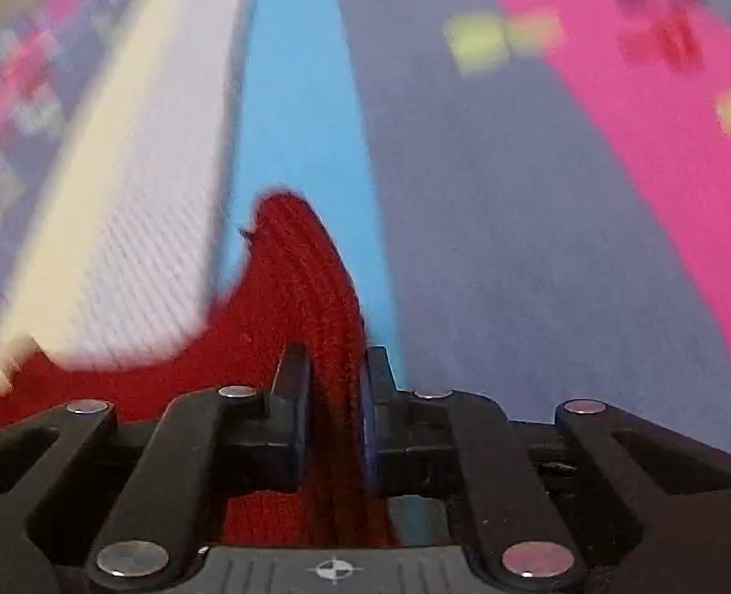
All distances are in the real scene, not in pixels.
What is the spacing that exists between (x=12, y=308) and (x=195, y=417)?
17.68 inches

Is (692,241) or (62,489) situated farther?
(692,241)

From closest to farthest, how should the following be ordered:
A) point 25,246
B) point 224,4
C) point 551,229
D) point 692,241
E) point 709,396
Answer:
point 709,396 < point 692,241 < point 551,229 < point 25,246 < point 224,4

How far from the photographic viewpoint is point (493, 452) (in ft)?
0.27

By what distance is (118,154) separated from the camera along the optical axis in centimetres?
56.3

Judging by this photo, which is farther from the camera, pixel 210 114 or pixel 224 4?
pixel 224 4

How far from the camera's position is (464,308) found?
29.3 cm

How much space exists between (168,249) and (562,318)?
0.852ft

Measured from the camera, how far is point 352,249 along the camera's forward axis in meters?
0.35

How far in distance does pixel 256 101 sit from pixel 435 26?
5.82 inches

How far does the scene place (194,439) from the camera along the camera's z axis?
0.08 m

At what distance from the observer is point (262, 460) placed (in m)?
0.10

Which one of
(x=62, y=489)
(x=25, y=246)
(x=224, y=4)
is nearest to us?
(x=62, y=489)

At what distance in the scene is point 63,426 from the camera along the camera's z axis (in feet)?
0.28

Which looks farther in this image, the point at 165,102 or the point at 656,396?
the point at 165,102

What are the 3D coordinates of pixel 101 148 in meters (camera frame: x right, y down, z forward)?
(-0.242, -0.131, 0.588)

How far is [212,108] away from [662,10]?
13.80 inches

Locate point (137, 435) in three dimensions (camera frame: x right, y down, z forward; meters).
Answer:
(-0.030, 0.019, 0.088)

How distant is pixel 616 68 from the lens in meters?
0.35

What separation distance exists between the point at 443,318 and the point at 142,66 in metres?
0.54

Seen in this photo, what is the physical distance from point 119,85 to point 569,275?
570 millimetres

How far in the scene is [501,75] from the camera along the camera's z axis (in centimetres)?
39.4

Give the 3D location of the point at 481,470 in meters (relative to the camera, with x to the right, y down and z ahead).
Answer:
(0.014, 0.021, 0.079)
